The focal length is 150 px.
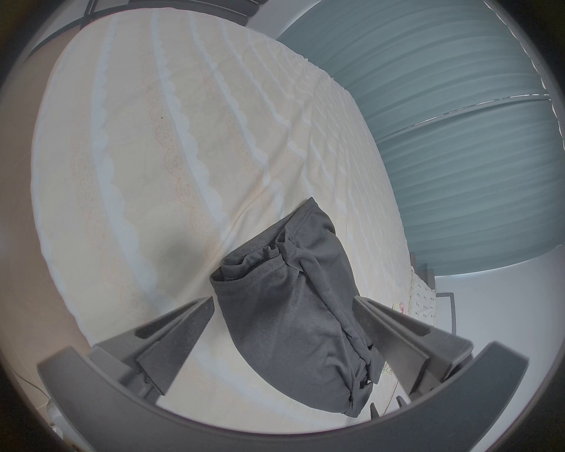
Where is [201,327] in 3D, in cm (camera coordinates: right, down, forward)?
(-4.7, 6.0, 7.4)

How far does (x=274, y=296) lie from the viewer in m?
0.141

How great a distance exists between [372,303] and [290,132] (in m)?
0.248

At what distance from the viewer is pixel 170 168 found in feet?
0.357

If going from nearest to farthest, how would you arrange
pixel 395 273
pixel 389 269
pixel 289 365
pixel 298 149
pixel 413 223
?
pixel 289 365, pixel 298 149, pixel 389 269, pixel 395 273, pixel 413 223

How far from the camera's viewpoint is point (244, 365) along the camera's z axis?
11.6 cm

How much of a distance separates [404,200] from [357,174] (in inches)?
50.86

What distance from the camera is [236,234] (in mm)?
141

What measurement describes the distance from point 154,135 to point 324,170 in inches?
10.42

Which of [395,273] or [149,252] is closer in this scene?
[149,252]

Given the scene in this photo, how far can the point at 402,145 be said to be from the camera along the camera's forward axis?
1.048 metres

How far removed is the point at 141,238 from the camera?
8.8 cm

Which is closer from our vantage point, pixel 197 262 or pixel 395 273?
pixel 197 262

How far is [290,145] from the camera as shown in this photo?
21.7 centimetres

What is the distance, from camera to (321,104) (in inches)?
14.79

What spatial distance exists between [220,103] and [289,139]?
11.2 centimetres

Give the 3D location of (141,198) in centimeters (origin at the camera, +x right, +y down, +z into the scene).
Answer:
(-10.8, -2.1, 9.1)

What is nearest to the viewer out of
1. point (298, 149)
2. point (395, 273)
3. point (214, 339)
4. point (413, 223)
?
point (214, 339)

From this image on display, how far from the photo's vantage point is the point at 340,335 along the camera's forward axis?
196mm

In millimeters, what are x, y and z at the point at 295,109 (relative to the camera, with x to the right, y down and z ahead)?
(27, -225, 250)

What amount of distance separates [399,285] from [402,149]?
1183 mm

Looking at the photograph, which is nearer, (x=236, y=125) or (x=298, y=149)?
(x=236, y=125)

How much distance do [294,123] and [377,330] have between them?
29.2 cm
